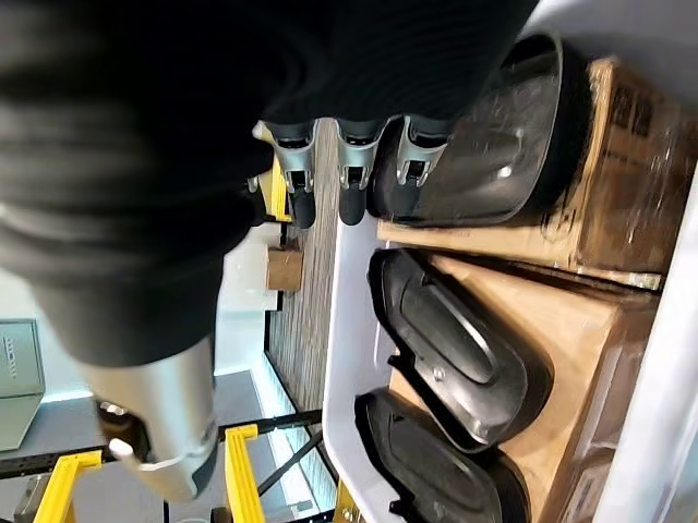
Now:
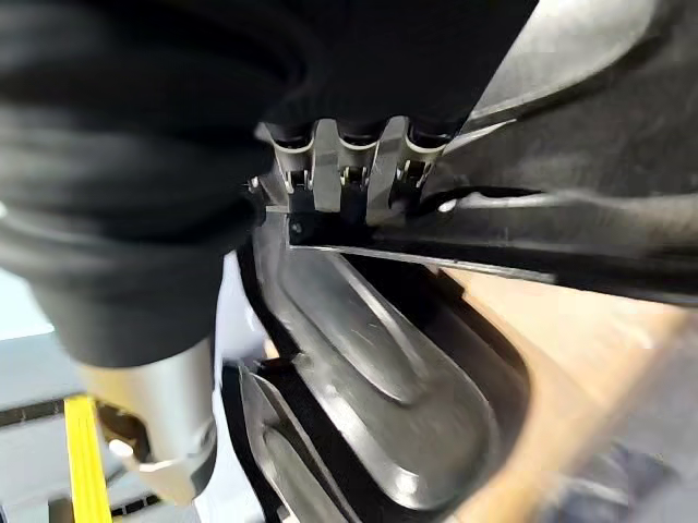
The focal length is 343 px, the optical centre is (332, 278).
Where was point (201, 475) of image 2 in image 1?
on the gripper
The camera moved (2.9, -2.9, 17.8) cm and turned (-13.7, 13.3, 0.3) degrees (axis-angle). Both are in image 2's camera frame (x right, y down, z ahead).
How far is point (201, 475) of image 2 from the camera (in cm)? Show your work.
In image 1: it moves with the camera, so can't triangulate
Depth by eye ≈ 8.7 cm
